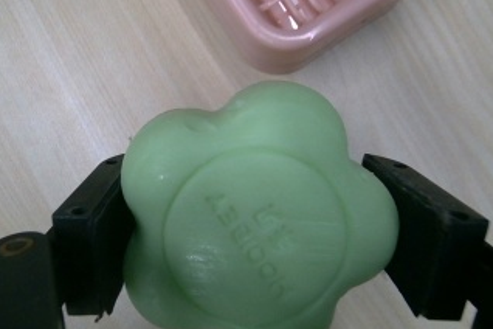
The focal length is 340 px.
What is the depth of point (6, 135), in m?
0.164
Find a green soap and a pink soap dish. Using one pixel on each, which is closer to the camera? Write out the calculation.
Green soap: at (265, 216), depth ~ 6.8 cm
Pink soap dish: at (289, 6), depth ~ 14.2 cm
Comparison: 6.8 < 14.2
Closer: green soap
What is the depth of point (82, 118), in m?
0.162
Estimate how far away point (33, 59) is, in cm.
16.4
